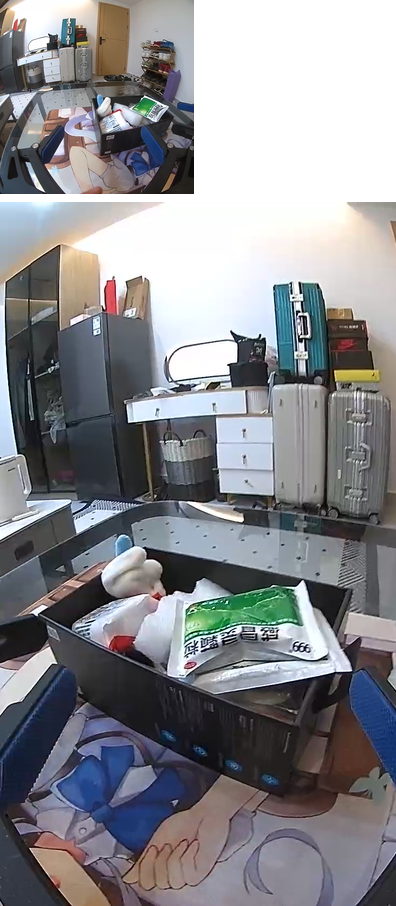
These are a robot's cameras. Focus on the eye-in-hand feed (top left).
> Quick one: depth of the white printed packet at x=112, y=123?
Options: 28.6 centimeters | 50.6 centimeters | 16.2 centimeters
16.2 centimeters
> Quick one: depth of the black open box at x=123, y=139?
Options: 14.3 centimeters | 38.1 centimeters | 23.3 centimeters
14.3 centimeters
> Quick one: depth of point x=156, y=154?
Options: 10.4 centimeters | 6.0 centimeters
6.0 centimeters
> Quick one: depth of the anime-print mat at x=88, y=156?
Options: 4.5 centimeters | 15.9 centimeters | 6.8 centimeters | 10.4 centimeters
15.9 centimeters
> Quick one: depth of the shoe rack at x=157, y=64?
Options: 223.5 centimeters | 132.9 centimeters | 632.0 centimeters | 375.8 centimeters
132.9 centimeters
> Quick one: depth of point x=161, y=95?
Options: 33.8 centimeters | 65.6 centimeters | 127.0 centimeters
127.0 centimeters
